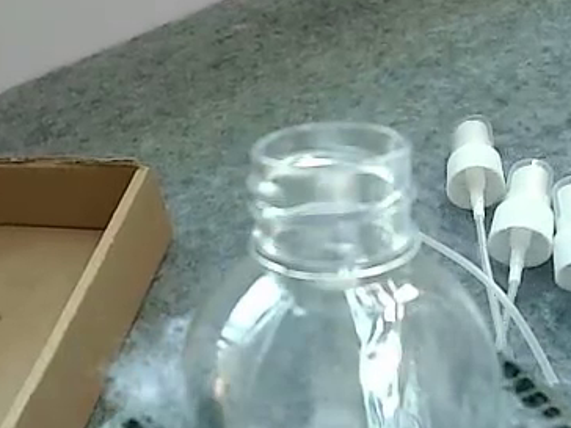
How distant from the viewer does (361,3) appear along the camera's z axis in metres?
0.43

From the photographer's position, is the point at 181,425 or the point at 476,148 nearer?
the point at 181,425

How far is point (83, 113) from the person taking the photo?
40.8 cm

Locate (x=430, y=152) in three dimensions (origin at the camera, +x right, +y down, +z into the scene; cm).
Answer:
(6.6, -2.7, 32.8)

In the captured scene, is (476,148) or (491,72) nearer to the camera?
(476,148)

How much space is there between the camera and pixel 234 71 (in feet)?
1.34

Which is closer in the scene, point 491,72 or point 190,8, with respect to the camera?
point 491,72

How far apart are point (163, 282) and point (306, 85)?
0.468ft

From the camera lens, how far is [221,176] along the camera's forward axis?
345 millimetres

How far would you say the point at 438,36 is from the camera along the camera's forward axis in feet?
1.28

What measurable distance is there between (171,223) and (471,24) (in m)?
0.20

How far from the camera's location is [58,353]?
236mm

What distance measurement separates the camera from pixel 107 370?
0.27m

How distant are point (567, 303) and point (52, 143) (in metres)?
0.28

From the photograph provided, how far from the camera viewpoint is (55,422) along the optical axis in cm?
23.6

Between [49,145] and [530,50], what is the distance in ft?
0.84

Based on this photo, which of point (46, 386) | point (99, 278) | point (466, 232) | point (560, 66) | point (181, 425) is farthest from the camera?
point (560, 66)

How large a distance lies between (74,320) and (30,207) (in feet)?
0.35

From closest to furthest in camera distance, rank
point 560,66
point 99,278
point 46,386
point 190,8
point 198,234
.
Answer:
point 46,386 → point 99,278 → point 198,234 → point 560,66 → point 190,8

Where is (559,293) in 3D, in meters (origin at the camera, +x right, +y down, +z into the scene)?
(0.099, 0.029, 0.261)

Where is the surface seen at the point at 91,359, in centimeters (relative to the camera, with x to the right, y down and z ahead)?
(-7.2, 5.4, 25.7)

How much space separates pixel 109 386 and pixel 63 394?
30 mm

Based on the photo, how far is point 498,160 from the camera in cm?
29.6
